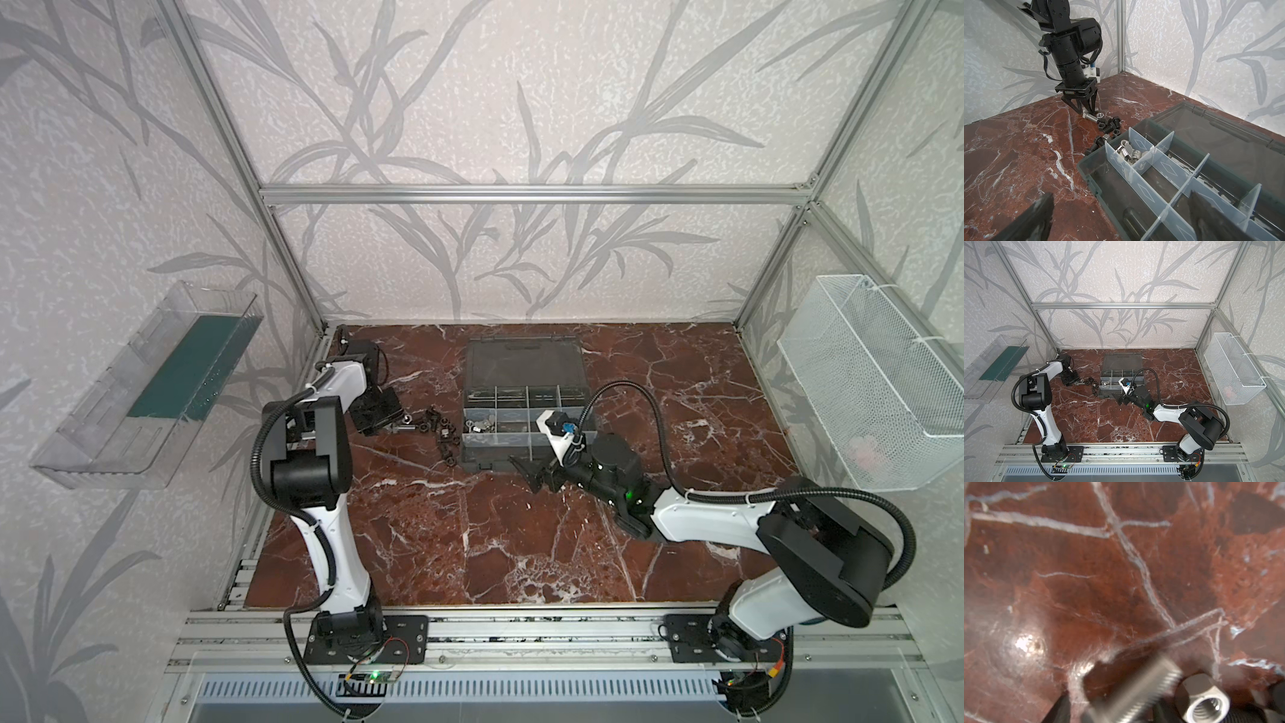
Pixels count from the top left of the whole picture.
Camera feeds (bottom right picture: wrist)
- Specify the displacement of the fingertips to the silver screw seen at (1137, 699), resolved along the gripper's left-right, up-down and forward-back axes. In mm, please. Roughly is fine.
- That's 12 mm right, 12 mm up and 5 mm back.
